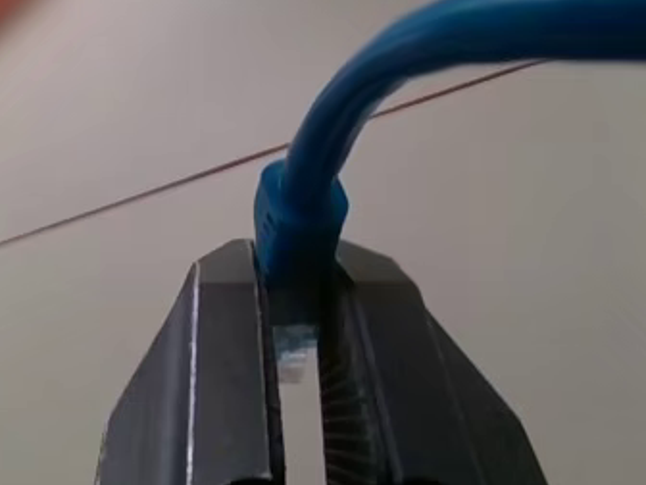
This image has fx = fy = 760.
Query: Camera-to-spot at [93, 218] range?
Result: Estimated at 226mm.
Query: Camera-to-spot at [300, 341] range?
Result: Estimated at 89mm.
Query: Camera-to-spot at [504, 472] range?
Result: Estimated at 65mm.
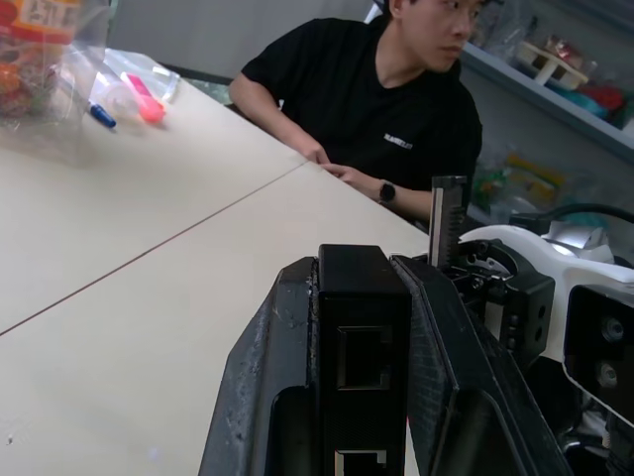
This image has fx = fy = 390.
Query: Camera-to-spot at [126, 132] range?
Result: Estimated at 438mm.
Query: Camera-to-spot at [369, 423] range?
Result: Estimated at 75mm.
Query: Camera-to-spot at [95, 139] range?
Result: Estimated at 385mm.
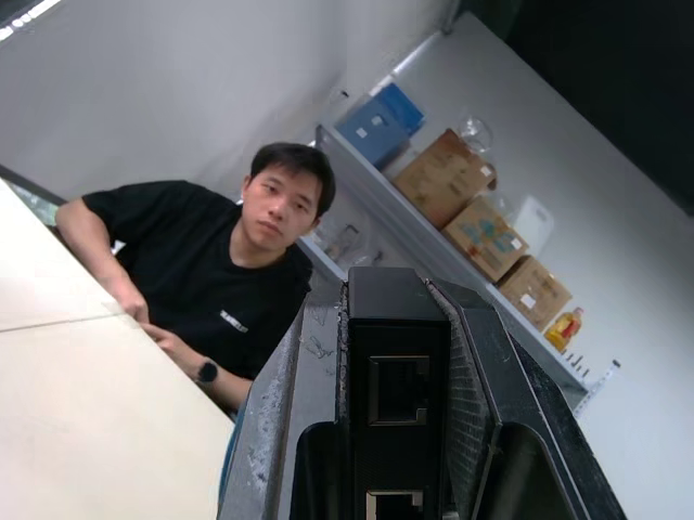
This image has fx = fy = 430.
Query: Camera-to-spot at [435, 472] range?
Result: Estimated at 79mm.
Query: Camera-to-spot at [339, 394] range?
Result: Estimated at 62mm.
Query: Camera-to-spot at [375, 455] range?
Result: Estimated at 78mm.
